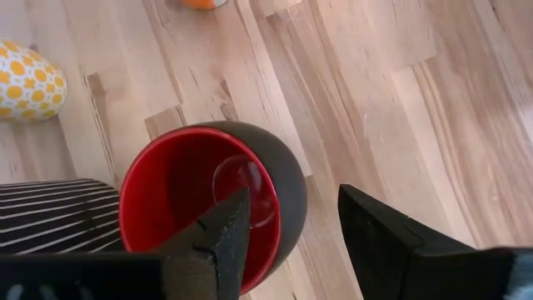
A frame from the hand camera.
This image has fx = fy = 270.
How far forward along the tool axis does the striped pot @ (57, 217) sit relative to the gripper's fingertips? Along where the gripper points, the separation between its tips and the striped pot @ (57, 217) is 0.065 metres.
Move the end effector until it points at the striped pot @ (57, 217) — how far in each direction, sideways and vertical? To center the striped pot @ (57, 217) on the tool axis, the gripper moves 0.162 metres left and 0.055 metres down.
